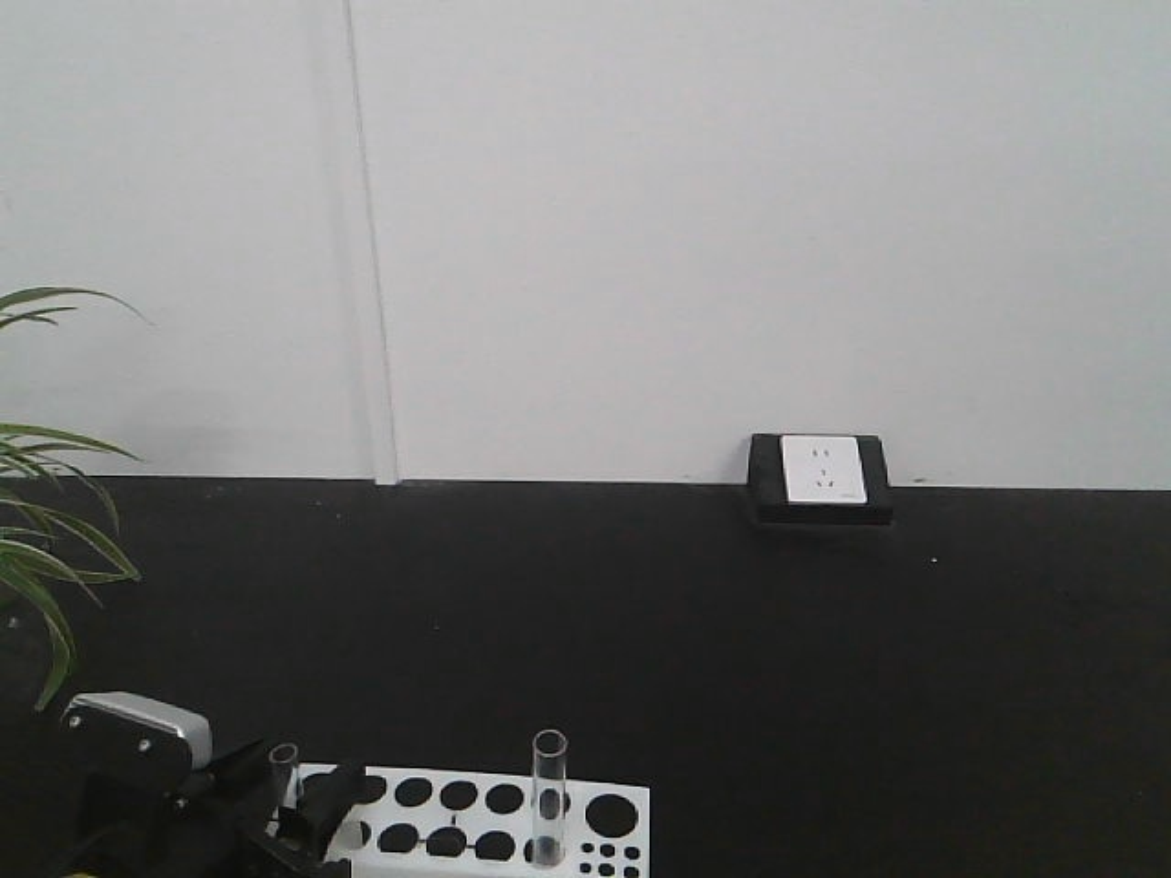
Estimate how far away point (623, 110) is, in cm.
90.6
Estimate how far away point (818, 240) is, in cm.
95.8
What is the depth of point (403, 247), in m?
0.971
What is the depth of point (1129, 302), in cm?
97.3
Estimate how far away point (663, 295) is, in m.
0.986
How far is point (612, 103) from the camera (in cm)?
90.2
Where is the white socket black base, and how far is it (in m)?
(835, 480), 0.996 m
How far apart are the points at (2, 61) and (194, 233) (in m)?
0.234
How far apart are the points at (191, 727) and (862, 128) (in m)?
0.817
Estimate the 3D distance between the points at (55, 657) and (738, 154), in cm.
80.4
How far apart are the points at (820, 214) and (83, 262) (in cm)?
80.3
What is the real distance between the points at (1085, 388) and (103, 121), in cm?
110.2
